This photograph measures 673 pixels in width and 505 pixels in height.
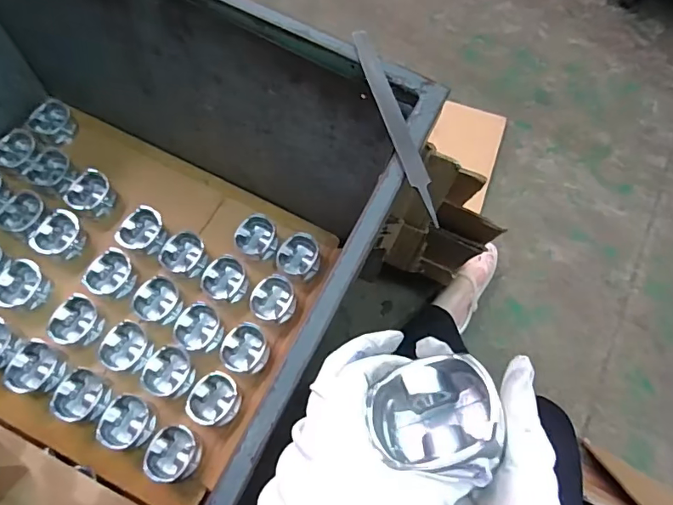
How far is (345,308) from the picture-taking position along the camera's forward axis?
109.9 cm

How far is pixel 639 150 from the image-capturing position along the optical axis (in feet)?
4.434

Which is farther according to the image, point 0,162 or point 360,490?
point 0,162

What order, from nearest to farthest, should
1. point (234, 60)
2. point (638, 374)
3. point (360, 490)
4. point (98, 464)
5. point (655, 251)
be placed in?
point (360, 490) → point (234, 60) → point (98, 464) → point (638, 374) → point (655, 251)

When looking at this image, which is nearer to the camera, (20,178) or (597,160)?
(20,178)

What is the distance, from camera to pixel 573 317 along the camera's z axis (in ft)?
3.755

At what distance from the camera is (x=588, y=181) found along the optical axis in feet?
4.257

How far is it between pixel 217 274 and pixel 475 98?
96.5 cm

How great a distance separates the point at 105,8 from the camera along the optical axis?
2.052ft

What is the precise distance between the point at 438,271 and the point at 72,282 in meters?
0.646

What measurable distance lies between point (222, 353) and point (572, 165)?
1.088 meters

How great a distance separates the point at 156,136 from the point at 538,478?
0.821 meters

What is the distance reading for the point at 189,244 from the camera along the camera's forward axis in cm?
82.2

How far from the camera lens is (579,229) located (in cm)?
122.7

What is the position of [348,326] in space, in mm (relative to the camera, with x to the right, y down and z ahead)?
(28, 168, 1096)

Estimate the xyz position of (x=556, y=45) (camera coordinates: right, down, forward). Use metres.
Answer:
(0.677, -0.638, 1.475)

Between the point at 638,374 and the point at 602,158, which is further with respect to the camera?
the point at 602,158

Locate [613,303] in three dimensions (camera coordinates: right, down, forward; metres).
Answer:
(0.679, 0.124, 1.170)

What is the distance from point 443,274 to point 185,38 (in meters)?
0.589

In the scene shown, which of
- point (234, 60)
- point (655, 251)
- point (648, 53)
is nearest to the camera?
point (234, 60)

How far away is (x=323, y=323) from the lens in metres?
0.398

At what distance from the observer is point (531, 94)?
1455mm

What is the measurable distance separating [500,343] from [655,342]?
394mm
